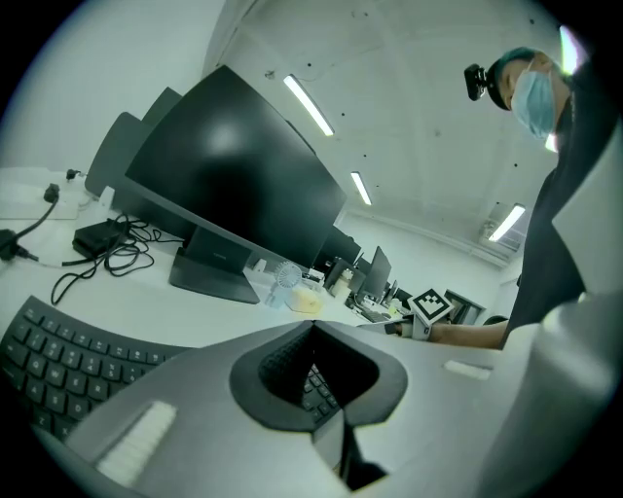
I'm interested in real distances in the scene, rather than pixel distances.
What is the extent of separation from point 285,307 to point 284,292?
2.73 inches

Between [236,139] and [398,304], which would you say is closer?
[236,139]

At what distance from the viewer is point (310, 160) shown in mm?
377

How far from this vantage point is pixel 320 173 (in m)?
0.414

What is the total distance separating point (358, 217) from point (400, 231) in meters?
1.451

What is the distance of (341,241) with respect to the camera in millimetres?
1245

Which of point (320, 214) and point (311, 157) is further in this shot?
point (320, 214)

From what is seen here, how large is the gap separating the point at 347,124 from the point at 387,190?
2019 millimetres

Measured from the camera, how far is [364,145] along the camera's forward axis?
2634 mm

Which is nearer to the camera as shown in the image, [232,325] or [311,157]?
[232,325]

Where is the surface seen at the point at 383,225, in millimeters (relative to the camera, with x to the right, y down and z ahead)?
(2280, -728, 4297)

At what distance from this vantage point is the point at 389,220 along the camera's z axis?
13.635 feet

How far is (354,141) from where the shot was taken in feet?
8.718

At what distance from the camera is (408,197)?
3.342m

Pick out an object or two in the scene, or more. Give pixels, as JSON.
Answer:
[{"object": "keyboard", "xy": [50, 361]}]

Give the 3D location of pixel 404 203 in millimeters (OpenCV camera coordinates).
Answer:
(2645, -1255, 3621)

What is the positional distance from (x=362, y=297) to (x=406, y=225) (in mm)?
3759

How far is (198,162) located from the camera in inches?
8.52
